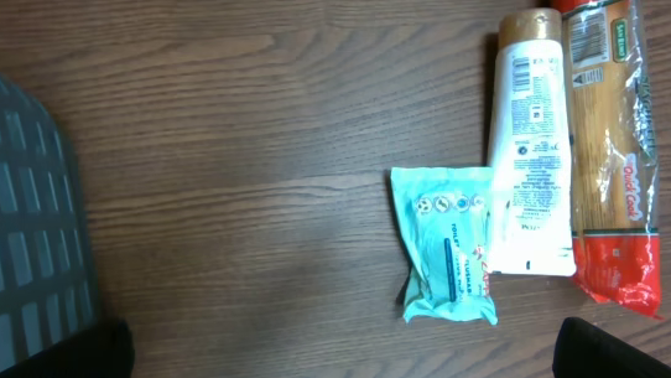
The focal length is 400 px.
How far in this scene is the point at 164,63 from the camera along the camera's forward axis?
32.6cm

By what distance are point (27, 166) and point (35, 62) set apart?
5.11 inches

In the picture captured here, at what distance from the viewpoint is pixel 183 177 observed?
324 millimetres

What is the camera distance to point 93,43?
1.053ft

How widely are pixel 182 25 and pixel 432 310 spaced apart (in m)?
0.307

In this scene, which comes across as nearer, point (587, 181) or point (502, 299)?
point (587, 181)

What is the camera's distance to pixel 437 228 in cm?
32.0

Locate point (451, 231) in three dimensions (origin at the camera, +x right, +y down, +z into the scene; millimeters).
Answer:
(92, 34, 318)

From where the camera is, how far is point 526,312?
0.352 meters

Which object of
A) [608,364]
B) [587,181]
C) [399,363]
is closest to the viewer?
[608,364]

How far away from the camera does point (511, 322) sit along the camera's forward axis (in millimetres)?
350

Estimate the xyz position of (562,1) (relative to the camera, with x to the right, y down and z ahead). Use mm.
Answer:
(189, -155, 333)

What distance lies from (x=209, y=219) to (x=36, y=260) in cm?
12.2

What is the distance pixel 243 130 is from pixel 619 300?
1.061 feet

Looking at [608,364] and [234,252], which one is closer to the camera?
[608,364]

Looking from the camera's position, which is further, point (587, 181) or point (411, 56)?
point (411, 56)

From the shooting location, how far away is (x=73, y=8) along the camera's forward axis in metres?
0.321

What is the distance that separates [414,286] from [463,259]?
4.6 cm

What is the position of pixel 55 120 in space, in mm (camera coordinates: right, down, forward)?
(-218, -53, 312)

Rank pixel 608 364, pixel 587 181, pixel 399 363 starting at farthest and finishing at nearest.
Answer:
pixel 399 363, pixel 587 181, pixel 608 364

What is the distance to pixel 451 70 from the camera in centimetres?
35.3

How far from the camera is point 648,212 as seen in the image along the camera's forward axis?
0.297 metres

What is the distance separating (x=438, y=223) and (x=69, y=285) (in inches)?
10.44
